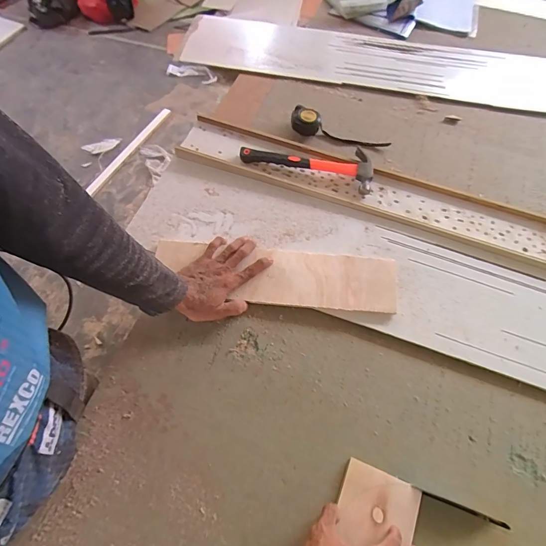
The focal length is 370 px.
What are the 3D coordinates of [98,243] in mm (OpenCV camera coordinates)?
(-194, -32, 408)

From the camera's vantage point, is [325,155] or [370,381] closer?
[370,381]

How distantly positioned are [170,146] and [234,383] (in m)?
1.558

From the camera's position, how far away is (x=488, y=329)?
0.589 meters

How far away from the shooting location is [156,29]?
2.171 metres

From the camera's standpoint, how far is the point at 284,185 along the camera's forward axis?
0.716 meters

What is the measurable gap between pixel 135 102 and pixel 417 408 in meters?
1.952

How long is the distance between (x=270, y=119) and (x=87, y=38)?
6.542 feet

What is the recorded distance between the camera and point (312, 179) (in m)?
0.728

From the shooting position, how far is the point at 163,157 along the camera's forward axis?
1.777 meters

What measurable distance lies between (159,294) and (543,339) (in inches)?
23.70

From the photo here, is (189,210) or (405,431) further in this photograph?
(189,210)

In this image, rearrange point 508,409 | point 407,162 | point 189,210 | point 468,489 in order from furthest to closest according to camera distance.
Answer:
point 407,162, point 189,210, point 508,409, point 468,489

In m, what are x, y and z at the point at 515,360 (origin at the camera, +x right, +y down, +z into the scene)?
(0.381, 0.137, 0.574)

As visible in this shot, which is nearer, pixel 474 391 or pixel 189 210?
pixel 474 391

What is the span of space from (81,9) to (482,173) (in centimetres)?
248.8

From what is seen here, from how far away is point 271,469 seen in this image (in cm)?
50.5

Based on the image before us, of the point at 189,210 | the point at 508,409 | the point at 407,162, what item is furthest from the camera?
the point at 407,162

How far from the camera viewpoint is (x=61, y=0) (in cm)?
212.3

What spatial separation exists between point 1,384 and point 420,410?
1.719ft

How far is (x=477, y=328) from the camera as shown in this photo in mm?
589

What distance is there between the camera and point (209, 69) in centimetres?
202.6

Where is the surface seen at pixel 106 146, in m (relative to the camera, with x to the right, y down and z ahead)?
(-0.815, -0.620, 1.798)
